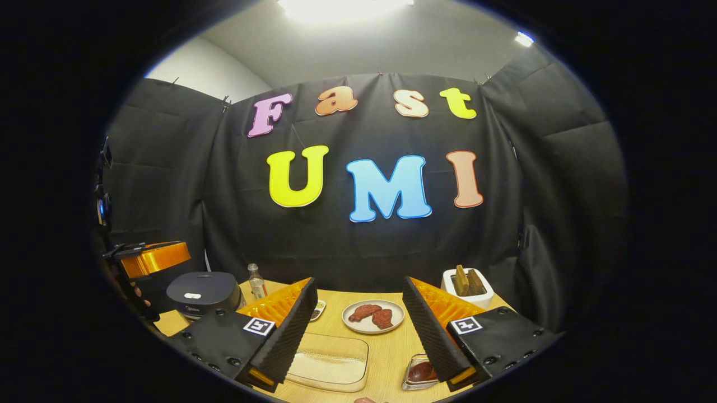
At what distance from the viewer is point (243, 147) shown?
0.808m

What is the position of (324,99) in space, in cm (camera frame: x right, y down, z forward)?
(-19.9, -66.2, 80.4)

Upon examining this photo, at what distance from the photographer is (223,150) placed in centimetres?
78.1

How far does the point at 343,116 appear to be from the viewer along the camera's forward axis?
0.793m

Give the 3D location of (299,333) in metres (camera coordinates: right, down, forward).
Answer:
(-0.038, 0.090, 0.078)

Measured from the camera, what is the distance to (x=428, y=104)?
2.570ft

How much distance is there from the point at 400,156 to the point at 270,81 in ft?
7.542

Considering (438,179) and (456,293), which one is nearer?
(456,293)

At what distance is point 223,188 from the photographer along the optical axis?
779mm

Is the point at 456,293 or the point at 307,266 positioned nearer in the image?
the point at 456,293

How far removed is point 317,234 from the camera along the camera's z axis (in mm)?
773

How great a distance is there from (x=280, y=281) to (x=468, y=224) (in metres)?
0.986

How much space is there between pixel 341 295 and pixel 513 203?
0.949 metres

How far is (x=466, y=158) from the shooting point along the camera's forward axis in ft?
2.450

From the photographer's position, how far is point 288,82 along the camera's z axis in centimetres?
165.4

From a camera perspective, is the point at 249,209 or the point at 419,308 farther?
the point at 249,209

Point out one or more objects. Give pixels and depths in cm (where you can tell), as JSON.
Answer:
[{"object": "dark grey rice cooker", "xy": [203, 294]}, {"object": "small bottle", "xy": [256, 281], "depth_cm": 53.8}, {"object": "clear glass tray", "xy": [330, 361]}, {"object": "white chopstick holder", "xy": [468, 288], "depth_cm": 33.5}, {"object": "little dish", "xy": [319, 309]}]

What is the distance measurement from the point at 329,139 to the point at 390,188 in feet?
1.275
